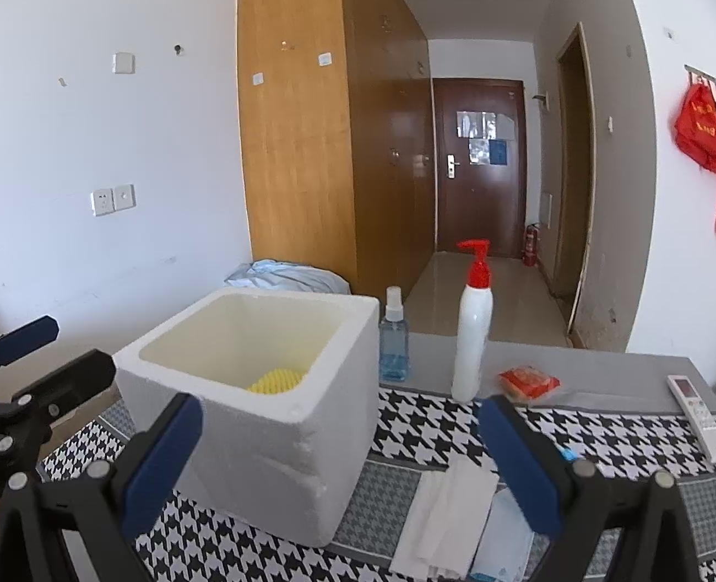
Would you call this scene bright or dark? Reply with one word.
Bright

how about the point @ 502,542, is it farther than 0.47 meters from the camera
no

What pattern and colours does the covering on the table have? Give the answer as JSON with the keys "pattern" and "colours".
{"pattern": "houndstooth", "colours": ["black", "white", "grey"]}

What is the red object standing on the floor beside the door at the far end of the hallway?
It is a fire extinguisher.

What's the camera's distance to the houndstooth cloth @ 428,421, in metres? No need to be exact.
It's 0.37 meters away.

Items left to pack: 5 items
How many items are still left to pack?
There are 5 items left to pack.

